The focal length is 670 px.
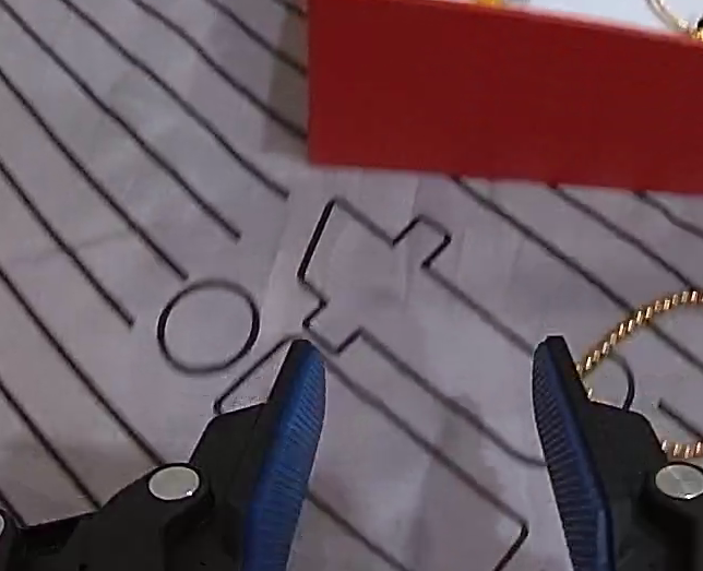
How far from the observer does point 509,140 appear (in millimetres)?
175

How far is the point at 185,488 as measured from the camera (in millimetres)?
83

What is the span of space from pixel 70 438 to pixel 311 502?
61mm

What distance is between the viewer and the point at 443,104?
0.538 feet

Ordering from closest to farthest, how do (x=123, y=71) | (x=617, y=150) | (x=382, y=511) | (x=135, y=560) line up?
(x=135, y=560), (x=382, y=511), (x=617, y=150), (x=123, y=71)

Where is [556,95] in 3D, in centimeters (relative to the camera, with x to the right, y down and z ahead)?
(5.1, -4.7, 15.6)

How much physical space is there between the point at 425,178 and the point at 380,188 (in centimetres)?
1.4

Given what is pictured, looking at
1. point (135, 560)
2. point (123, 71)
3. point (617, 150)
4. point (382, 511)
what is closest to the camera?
point (135, 560)

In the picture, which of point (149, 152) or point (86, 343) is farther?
point (149, 152)

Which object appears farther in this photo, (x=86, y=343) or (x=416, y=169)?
(x=416, y=169)

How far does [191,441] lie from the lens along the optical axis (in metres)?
0.156

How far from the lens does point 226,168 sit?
19.1cm

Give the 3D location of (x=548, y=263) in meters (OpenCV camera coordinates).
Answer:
(0.055, -0.005, 0.182)

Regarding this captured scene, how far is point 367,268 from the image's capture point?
0.180 metres

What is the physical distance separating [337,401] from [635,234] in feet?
0.328

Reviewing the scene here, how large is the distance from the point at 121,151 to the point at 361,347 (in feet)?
0.301

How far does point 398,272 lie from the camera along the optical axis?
0.180 m

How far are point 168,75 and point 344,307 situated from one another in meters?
0.096

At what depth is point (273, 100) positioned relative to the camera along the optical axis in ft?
0.665

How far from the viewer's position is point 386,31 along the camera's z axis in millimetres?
142

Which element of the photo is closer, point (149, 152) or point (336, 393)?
point (336, 393)

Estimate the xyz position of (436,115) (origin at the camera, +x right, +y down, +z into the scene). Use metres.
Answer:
(0.022, -0.044, 0.168)

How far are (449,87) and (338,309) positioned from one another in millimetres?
63
